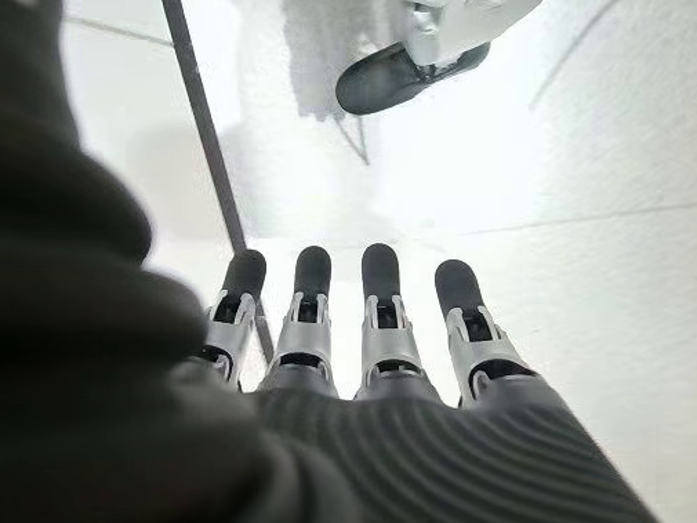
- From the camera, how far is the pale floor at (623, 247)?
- approximately 0.551 meters
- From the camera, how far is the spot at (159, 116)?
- approximately 0.404 meters
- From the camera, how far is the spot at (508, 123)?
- approximately 0.520 meters
